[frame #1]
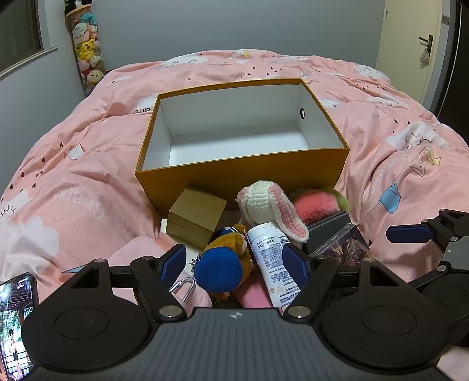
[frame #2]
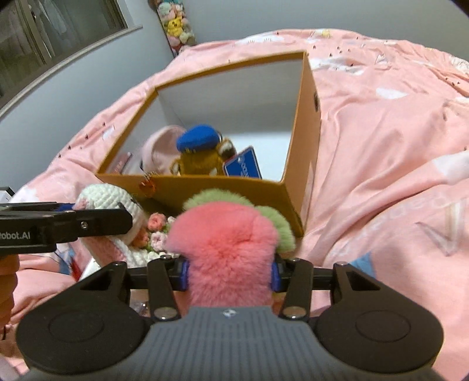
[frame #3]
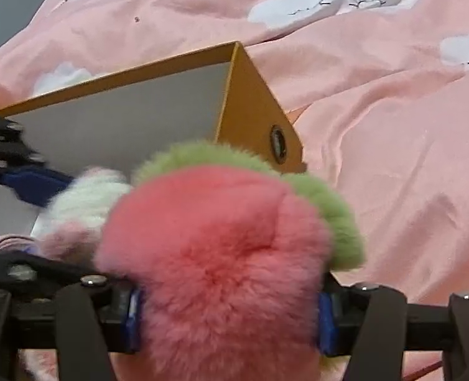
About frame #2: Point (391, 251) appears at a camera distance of 11.7 centimetres.
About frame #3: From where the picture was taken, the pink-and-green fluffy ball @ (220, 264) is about 10.8 centimetres away.
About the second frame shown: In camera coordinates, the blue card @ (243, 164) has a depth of 22.4 centimetres.
